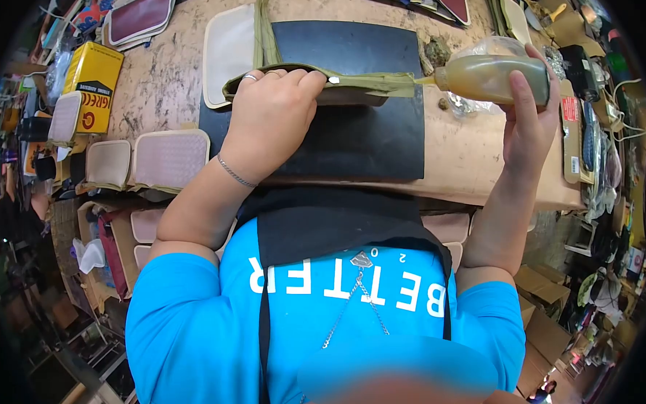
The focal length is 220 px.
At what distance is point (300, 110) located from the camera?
20.9 cm

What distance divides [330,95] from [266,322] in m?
0.301

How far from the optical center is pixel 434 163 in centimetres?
38.2

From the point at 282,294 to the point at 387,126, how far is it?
0.999 feet

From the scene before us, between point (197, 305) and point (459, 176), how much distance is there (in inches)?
18.60

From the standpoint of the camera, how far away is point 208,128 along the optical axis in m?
0.341

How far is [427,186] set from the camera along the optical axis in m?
0.394

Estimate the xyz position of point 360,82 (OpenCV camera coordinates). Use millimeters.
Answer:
(44, -138, 231)

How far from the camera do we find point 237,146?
0.205 metres

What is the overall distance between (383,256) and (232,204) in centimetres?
18.3

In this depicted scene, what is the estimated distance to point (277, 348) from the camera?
15.6cm

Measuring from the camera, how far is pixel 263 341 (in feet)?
0.501

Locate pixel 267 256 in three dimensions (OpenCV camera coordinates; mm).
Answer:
(-55, 54, 213)

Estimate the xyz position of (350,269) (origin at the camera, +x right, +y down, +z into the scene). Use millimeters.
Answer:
(28, 69, 221)

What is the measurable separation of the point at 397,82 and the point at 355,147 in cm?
15.0

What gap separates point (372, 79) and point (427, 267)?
22.7cm

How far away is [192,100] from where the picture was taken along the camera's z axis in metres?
0.356

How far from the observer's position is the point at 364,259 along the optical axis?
0.229 metres
